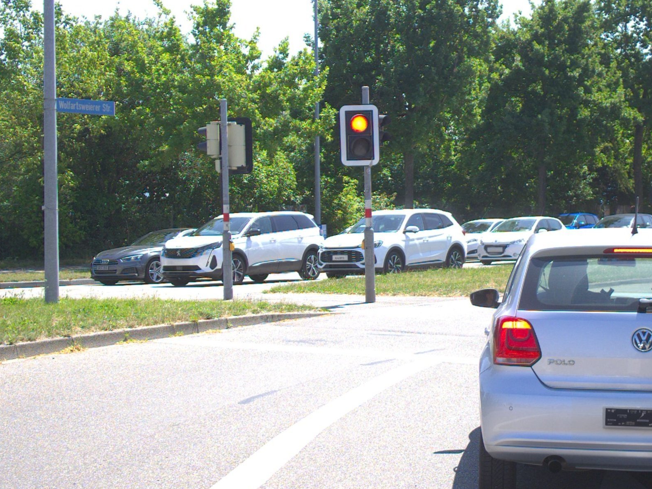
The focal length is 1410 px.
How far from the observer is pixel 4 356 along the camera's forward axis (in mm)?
14366

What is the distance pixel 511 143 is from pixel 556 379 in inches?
1917

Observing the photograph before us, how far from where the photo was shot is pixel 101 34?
1607 inches

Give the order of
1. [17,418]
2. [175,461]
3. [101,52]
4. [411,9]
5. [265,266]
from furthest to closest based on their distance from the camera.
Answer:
[411,9] → [101,52] → [265,266] → [17,418] → [175,461]

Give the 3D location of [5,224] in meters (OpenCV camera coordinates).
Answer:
(-9.73, -0.61, 43.08)

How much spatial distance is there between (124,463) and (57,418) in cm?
206

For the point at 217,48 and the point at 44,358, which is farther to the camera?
the point at 217,48

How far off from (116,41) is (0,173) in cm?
652

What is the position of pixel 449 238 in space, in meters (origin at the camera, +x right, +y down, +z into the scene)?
(2.90, -0.13, 33.14)

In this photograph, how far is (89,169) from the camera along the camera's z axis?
46.2m

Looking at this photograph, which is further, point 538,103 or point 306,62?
point 538,103

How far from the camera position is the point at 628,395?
6914mm

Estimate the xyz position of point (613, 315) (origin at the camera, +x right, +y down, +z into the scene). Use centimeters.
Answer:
(173, 43, 846)

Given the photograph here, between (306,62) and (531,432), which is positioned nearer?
(531,432)

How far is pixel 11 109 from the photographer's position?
43556 millimetres

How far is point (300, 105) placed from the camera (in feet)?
137

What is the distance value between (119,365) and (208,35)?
94.2ft

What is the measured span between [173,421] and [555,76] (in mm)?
46652

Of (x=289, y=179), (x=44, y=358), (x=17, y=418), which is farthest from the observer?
(x=289, y=179)

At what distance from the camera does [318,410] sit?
11.1 metres

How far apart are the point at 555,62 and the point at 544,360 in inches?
1958

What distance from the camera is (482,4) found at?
4869 cm

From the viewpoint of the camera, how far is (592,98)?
55590mm
